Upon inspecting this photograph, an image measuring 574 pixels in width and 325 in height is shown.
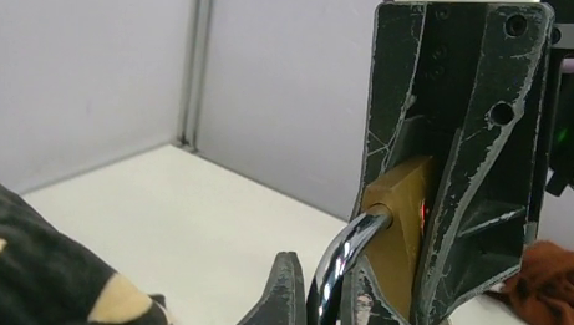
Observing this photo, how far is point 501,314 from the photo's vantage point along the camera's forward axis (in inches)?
25.98

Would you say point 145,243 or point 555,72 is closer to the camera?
point 555,72

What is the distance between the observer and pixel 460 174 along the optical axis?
0.17 metres

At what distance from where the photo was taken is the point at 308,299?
4.21 inches

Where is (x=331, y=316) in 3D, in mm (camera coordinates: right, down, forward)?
(9, 29, 99)

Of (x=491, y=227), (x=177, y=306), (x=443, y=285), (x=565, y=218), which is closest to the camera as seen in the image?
(x=443, y=285)

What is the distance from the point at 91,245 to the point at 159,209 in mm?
121

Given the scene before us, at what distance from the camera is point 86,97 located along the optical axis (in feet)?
2.64

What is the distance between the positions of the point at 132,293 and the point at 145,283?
131mm

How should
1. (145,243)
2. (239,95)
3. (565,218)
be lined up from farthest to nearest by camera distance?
(239,95) > (565,218) > (145,243)

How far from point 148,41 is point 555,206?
660 mm

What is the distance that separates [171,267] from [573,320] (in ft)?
1.63

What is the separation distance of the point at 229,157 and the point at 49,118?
0.33 meters

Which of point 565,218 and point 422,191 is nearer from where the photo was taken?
point 422,191

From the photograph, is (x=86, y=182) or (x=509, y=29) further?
(x=86, y=182)

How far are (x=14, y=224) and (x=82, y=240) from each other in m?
0.24

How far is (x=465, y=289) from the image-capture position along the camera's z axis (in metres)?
0.18

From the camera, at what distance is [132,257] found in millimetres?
643

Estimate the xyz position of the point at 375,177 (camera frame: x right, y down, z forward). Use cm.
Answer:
(3.1, 0.5, 18.3)

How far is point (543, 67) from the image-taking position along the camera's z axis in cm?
18.6

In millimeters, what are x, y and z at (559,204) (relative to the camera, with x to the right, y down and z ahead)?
(388, 60, 729)

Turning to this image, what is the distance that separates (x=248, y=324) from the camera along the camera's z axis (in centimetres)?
9.5

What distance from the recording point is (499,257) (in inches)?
7.90
